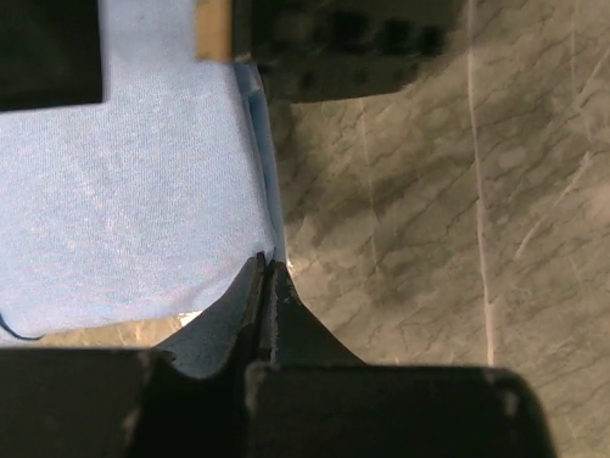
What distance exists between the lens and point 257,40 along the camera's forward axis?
0.227ft

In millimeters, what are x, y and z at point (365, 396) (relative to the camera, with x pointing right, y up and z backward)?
(4, -11, -33)

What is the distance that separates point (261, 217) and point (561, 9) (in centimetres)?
12.5

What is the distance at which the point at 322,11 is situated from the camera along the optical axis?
7.3 centimetres

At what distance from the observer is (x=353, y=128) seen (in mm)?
178

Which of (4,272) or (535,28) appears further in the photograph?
(4,272)

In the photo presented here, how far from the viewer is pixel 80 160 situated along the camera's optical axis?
17.0 cm

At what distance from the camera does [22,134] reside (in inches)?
6.57

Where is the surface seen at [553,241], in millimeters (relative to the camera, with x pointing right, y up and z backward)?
(94, -5, -183)

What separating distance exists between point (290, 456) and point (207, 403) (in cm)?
1.8

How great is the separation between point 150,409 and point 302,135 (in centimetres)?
15.2

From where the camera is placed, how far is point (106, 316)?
194 millimetres

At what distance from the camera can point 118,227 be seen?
0.178 m

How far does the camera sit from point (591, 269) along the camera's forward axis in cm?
18.5

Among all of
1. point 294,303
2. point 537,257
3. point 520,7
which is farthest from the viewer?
point 537,257

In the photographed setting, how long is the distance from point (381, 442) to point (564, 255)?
180mm

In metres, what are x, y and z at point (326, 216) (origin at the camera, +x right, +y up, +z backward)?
(0.009, 0.005, -0.189)

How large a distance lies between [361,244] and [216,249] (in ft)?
0.187

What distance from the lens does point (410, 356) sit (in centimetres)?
20.4

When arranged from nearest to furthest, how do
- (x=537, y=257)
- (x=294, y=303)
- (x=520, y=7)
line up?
(x=294, y=303) → (x=520, y=7) → (x=537, y=257)

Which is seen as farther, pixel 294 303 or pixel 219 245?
pixel 219 245

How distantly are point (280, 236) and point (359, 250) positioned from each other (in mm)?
33

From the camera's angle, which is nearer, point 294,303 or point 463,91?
point 294,303
